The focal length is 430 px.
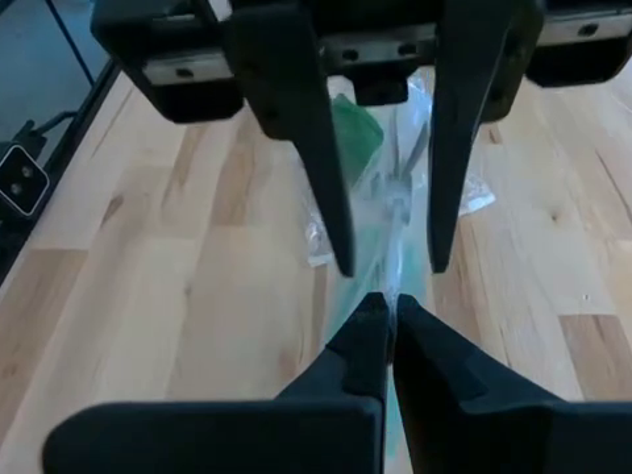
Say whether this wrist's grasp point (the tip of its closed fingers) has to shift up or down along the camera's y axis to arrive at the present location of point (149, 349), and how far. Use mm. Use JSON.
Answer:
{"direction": "down", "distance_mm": 56}

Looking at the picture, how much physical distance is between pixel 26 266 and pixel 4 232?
0.04 metres

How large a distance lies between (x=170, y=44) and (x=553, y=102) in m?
0.42

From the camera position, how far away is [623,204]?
0.34 metres

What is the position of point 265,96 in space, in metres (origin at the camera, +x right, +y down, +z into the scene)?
(-0.014, -0.041, 0.125)

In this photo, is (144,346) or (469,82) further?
(144,346)

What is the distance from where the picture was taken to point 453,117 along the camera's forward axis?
112mm

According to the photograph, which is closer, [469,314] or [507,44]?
[507,44]

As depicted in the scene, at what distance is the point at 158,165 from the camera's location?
39.5 cm

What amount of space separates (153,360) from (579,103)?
463 mm

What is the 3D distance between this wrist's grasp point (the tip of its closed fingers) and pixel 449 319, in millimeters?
201

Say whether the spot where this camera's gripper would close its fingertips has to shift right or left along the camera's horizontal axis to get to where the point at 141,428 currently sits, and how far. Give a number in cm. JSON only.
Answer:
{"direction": "left", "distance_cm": 3.4}

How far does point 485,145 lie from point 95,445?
16.19 inches

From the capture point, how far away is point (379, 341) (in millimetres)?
77

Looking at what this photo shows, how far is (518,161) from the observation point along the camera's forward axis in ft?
1.24

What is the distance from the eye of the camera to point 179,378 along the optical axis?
278 millimetres

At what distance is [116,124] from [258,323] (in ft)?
0.88

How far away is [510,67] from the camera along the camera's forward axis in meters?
0.13

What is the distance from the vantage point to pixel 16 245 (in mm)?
345

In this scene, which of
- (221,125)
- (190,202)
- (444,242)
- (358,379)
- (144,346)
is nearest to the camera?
(358,379)

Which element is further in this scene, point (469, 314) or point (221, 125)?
point (221, 125)

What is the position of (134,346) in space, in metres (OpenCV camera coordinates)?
(-0.120, 0.073, 0.292)

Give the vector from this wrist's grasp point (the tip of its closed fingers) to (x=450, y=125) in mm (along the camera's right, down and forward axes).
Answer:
(17, -49, 3)

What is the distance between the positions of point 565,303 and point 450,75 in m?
0.25

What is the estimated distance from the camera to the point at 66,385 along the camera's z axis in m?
0.28

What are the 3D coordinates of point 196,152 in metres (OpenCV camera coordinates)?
(-0.109, -0.078, 0.404)

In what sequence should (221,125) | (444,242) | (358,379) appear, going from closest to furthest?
1. (358,379)
2. (444,242)
3. (221,125)
